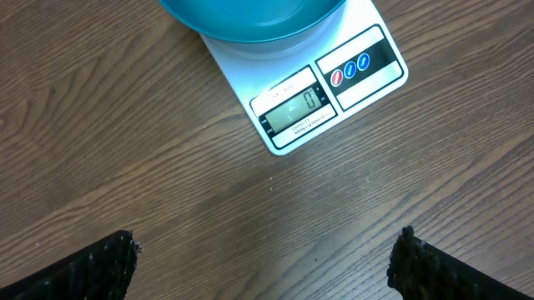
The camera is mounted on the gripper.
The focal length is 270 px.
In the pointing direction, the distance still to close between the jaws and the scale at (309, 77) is 18.8 centimeters.
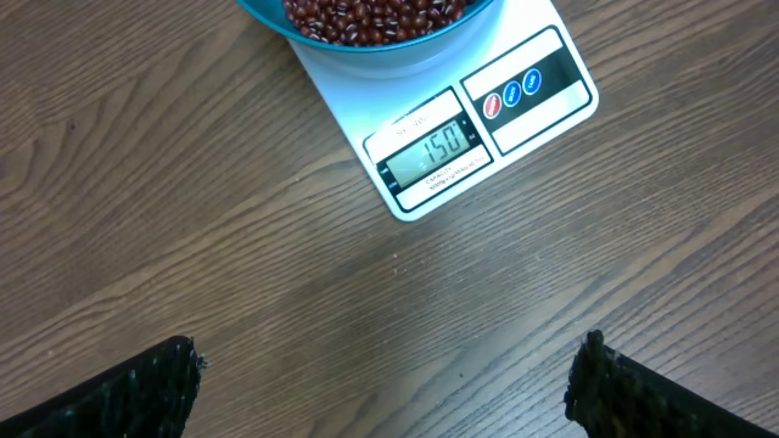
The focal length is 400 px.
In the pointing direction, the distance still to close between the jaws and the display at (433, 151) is 17.9 centimeters.
